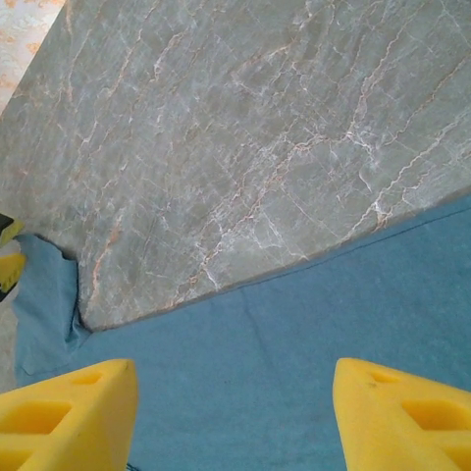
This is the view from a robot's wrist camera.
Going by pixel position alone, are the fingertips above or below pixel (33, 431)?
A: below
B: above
B
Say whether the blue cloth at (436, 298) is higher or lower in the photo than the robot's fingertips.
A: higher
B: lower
A
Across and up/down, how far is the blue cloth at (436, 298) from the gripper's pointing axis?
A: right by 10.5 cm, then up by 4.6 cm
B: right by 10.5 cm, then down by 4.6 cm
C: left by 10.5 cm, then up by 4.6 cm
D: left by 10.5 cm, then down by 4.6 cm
B
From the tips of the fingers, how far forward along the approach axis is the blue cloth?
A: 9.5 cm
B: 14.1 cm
A
